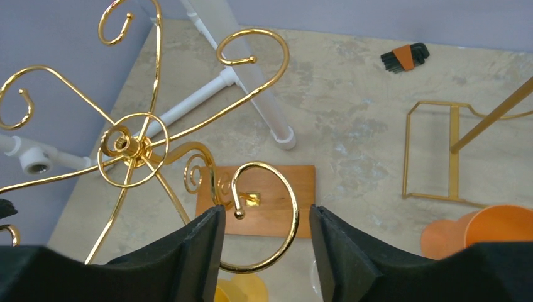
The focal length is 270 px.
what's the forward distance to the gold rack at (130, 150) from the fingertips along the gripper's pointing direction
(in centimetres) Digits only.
4.7
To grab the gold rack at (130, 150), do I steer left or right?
left
